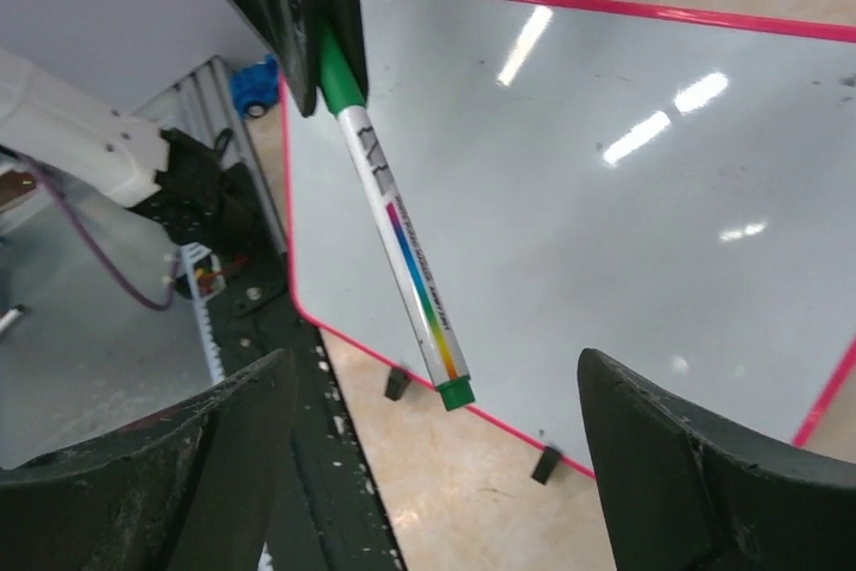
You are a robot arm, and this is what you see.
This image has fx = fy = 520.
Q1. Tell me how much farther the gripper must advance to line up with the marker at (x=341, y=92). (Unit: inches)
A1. Close to 2.9 in.

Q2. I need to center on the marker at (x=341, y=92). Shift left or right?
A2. The answer is left.

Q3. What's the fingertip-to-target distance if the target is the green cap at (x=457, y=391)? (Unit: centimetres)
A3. roughly 1.5 cm

